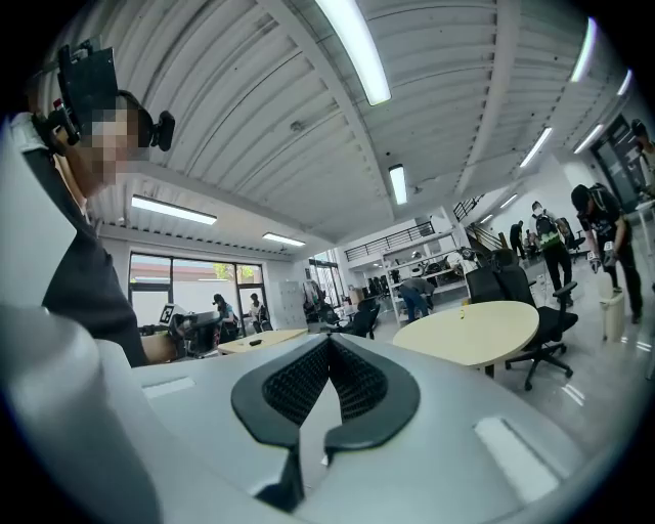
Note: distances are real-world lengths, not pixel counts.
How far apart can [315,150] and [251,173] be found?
2.952ft

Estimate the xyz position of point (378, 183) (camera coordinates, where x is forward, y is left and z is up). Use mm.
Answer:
(2345, -837, 1255)

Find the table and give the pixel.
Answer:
(467, 334)

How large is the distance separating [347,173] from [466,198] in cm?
354.2

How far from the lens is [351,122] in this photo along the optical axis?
4.011ft

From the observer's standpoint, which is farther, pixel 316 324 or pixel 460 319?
pixel 316 324

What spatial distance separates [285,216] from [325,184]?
1.107m

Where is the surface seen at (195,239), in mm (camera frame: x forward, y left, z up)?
(2887, 3024, 437)

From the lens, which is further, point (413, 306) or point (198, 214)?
point (413, 306)

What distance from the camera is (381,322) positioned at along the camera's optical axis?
404.5cm

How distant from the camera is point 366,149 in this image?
1.599 metres

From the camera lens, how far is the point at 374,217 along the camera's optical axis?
13.204 ft

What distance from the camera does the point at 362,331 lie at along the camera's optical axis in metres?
1.886

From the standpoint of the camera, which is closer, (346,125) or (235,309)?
(346,125)

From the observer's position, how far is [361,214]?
12.208 ft

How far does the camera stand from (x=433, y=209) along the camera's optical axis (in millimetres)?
3623

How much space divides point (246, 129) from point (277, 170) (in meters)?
0.706

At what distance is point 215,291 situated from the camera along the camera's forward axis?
11.035ft
